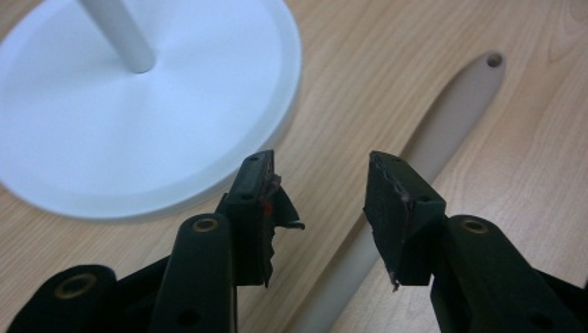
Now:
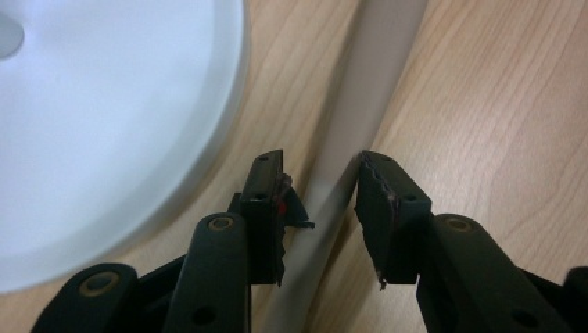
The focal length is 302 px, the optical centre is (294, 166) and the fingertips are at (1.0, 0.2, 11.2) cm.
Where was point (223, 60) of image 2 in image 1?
[285, 83]
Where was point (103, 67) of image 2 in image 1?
[203, 82]
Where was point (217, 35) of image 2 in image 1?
[282, 67]
